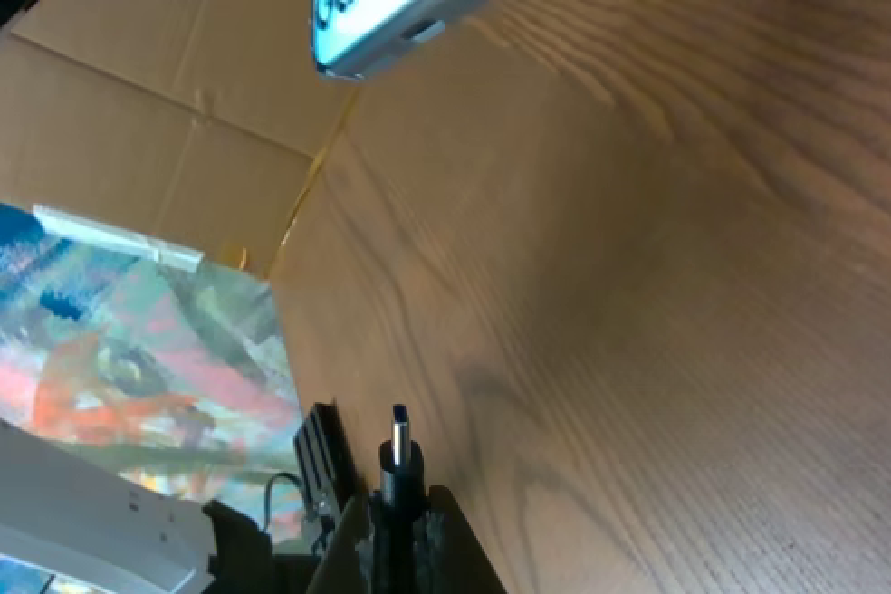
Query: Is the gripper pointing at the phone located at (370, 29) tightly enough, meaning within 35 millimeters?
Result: No
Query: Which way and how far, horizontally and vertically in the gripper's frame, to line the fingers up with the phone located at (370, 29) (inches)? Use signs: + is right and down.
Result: (-0.1, -2.9)
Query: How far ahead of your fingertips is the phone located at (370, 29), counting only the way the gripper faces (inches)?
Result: 1.1
